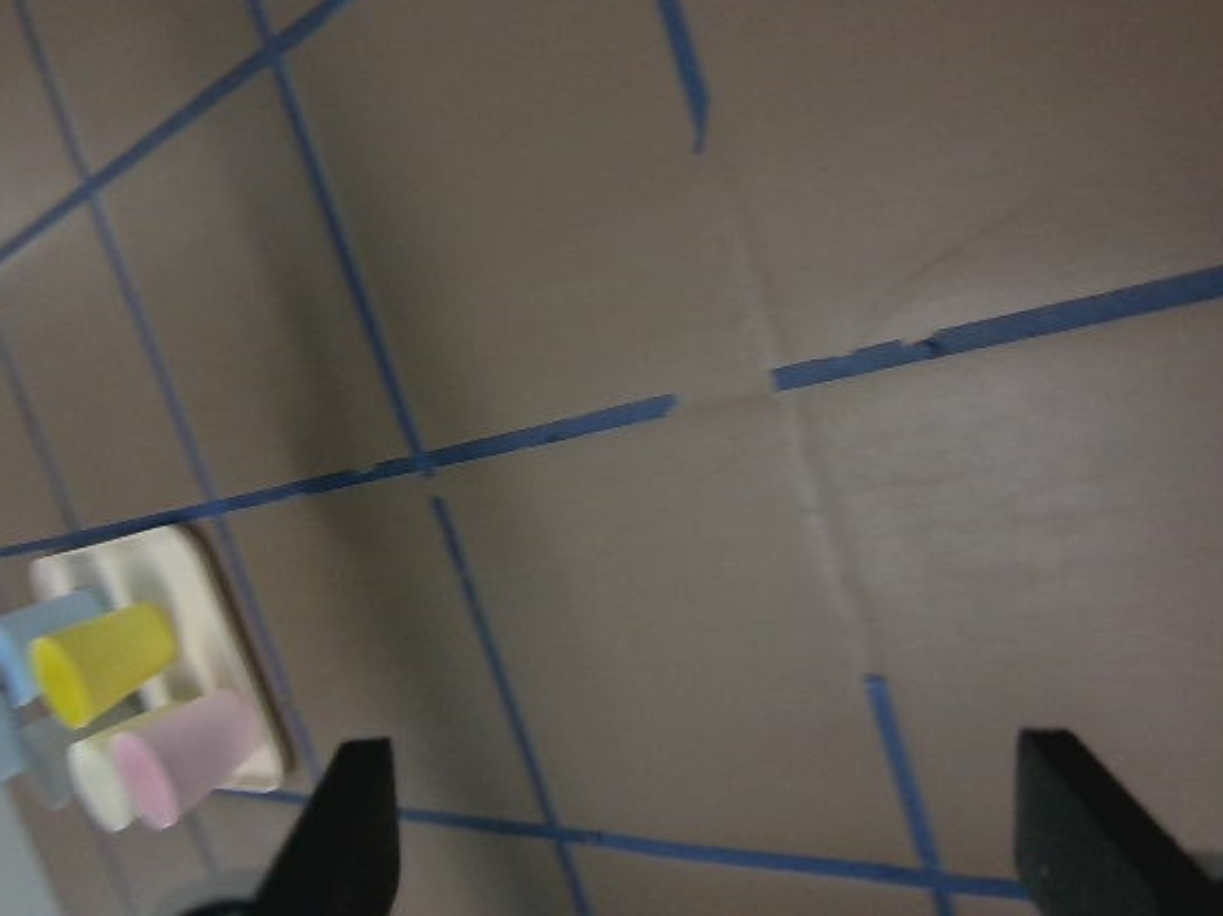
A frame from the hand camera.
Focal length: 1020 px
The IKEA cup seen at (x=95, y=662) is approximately 64 millimeters in width.
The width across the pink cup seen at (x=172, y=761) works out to 63 millimeters.
